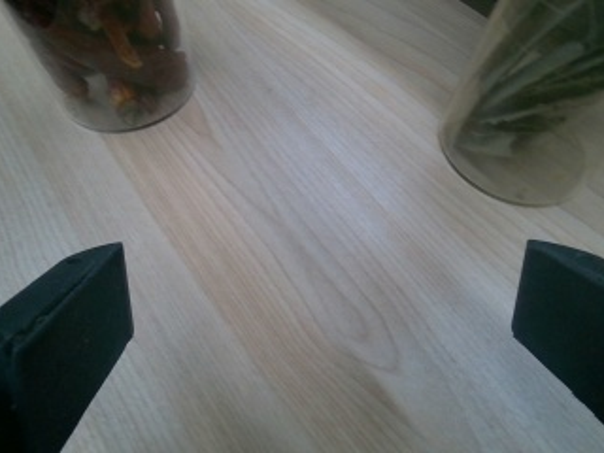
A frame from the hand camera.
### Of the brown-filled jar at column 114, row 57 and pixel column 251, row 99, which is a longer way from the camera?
pixel column 251, row 99

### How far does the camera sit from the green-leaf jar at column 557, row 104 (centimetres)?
13.5cm

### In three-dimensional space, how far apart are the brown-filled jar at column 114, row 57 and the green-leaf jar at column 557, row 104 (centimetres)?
15.3cm

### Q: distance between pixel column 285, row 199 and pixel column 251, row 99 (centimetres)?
5.7cm

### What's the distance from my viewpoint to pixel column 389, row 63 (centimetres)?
20.5cm

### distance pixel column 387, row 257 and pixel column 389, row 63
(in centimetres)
10.6cm

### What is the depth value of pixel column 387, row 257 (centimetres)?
15.5cm

